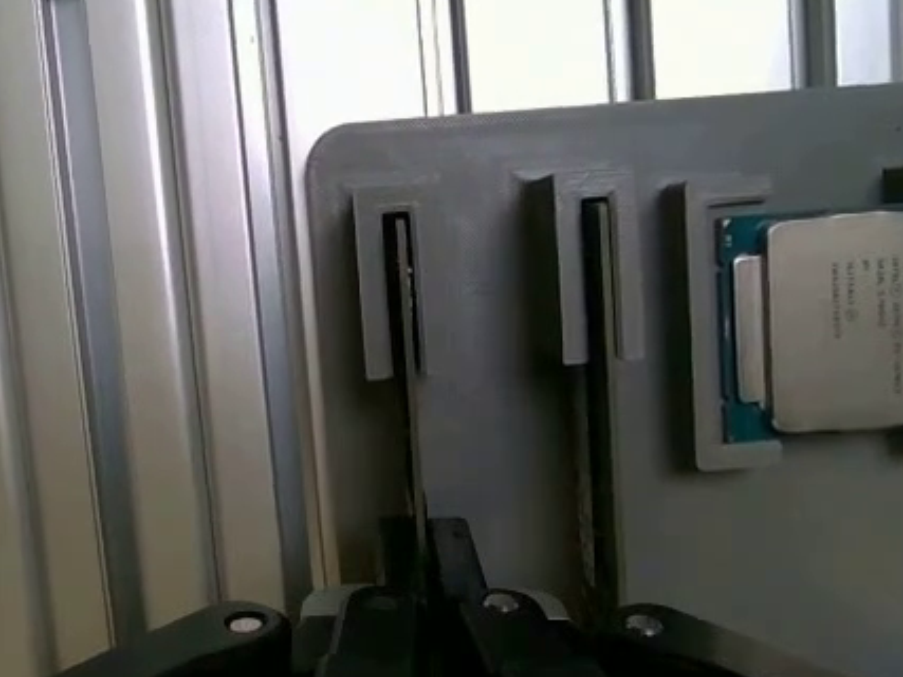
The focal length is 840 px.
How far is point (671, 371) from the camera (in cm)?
17.3
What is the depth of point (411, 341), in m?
0.147
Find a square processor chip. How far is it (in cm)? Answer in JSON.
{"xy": [851, 309], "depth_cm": 15.9}
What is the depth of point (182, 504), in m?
0.184
